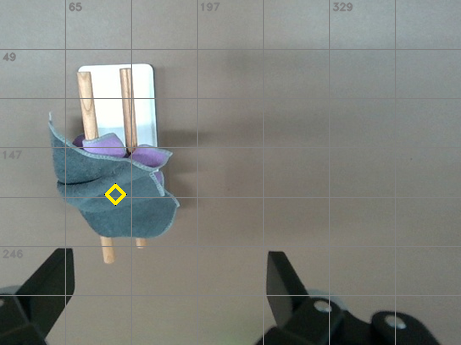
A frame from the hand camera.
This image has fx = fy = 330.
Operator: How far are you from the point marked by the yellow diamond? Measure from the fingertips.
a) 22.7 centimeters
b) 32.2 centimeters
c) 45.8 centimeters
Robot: a
